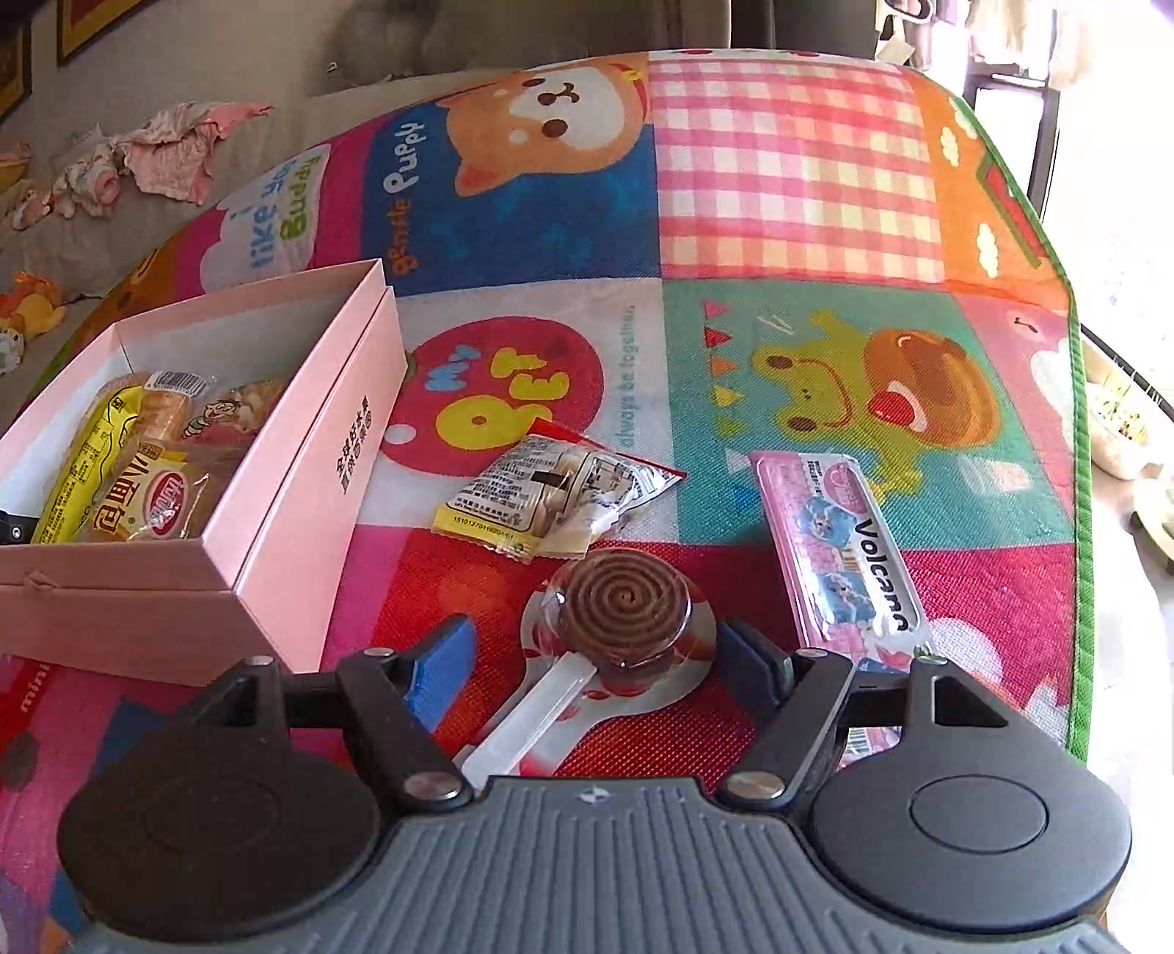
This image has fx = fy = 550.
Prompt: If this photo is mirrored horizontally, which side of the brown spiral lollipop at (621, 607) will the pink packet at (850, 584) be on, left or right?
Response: Left

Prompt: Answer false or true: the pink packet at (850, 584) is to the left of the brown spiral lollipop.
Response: False

